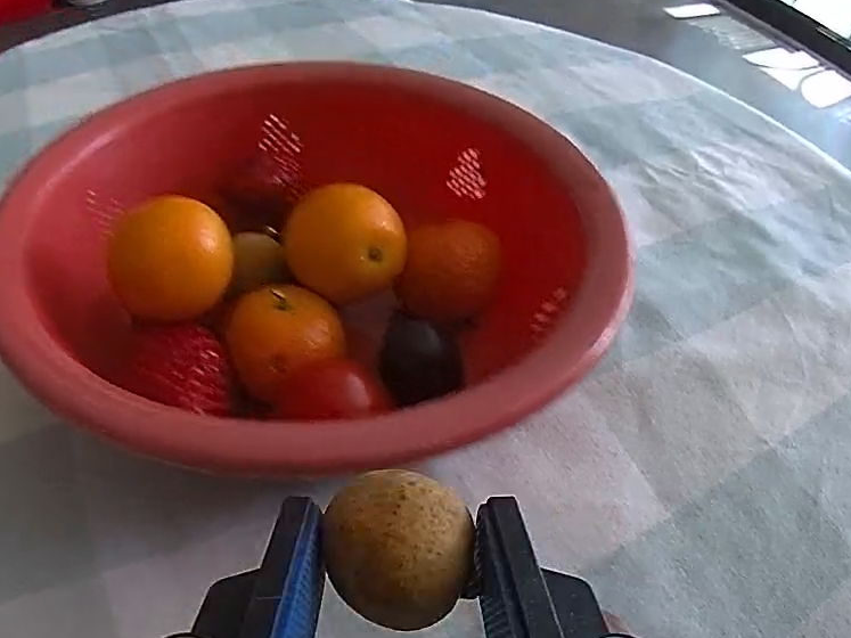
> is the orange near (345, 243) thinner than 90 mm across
yes
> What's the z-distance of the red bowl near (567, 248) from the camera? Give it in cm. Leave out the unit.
21.2
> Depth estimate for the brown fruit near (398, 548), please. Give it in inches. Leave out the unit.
4.2
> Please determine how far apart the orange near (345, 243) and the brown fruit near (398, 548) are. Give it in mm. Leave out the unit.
118
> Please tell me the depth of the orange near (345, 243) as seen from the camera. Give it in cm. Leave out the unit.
20.7
